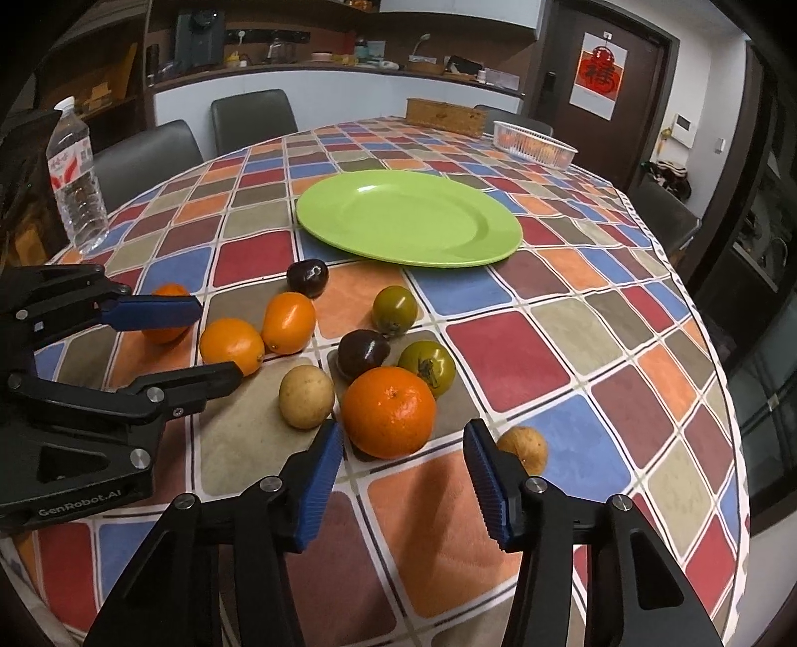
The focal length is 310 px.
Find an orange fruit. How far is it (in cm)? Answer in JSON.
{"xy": [388, 407], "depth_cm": 11.7}
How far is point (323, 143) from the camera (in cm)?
52.8
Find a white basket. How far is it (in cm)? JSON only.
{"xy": [516, 140], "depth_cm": 65.5}
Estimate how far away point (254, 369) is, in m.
0.145
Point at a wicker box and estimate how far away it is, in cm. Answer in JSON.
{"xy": [427, 113], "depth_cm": 77.9}
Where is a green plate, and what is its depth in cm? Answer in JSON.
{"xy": [397, 216], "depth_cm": 28.5}
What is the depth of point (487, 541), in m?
0.111
